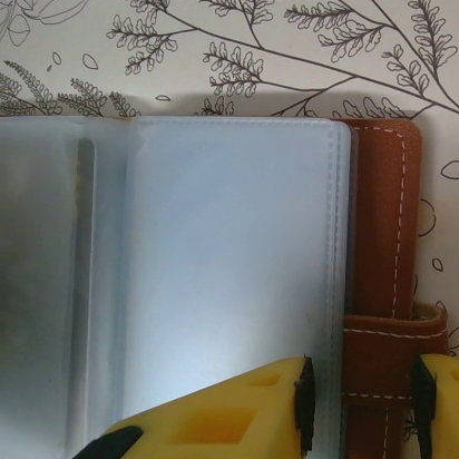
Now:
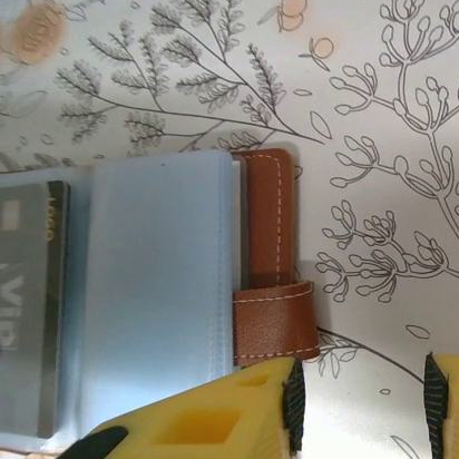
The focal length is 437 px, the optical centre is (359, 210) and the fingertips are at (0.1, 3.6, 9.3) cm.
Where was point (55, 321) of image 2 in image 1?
[86, 326]
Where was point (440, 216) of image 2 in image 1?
out of view
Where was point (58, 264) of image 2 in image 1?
[87, 252]
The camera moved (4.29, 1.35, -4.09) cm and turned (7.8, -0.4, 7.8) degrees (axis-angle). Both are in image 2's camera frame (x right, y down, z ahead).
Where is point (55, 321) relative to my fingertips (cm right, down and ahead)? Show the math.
In image 1: (86, 326)
Lens distortion: small
Without the rotation = (86, 326) rotated by (-7.8, 0.4, -7.8) degrees = (99, 430)
Parallax in y = 430 − 321 = 109 px
Pixels from centre = 430 − 210 = 220 px
Depth = (focal length × move down − pixels from centre × move ahead) / parallax = (437 × 1.35 − 220 × (-4.09)) / 109 = (589.95 − (-899.8)) / 109 = 1489.75 / 109 = 13.7 cm
Right of the camera ≈ -9.7 cm
Down from the camera ≈ 3.5 cm
From the fingertips = (right, down, depth) − fingertips = (-9.7, 3.5, 13.7) − (0.1, 3.6, 9.3) = (-9.8, -0.1, 4.4) cm
If I closed now, would that point be between the fingertips? no
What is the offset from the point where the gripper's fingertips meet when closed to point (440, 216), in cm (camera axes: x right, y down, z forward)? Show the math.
In image 1: out of view, so can't triangulate
Estimated depth ≈ 12.4 cm
Right of the camera = (x − centre x) × depth / focal length = (440 − 359) × 12.4 / 437 = 2.3 cm
Down from the camera = (y − centre y) × depth / focal length = (216 − 210) × 12.4 / 437 = 0.2 cm
From the fingertips = (right, down, depth) − fingertips = (2.3, 0.2, 12.4) − (0.1, 3.6, 9.3) = (2.2, -3.4, 3.1) cm
If I closed now, would that point be between the fingertips? no
